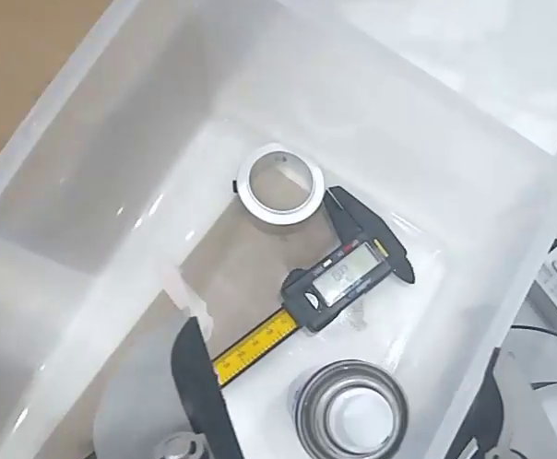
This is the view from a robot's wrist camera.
**Can you estimate how far the digital caliper at <345, 278> is from the surface at <101, 234>? No need to be exact.**
5in

**Who is nearer to the camera, the surface at <53, 242> or the surface at <293, 367>?**
the surface at <53, 242>

**For this image, is the camera closer to the digital caliper at <345, 278> or not, when compared with the surface at <187, 138>? (Y/N)**
Y

**what is distance of the surface at <19, 385> to the camera
No need to be exact.**
9in

**What's farther from the viewpoint: the surface at <489, 180> or the surface at <324, 447>?**
the surface at <489, 180>

**What's the 3D distance the surface at <187, 138> to the surface at <324, 447>? No need to be exact.**
8in

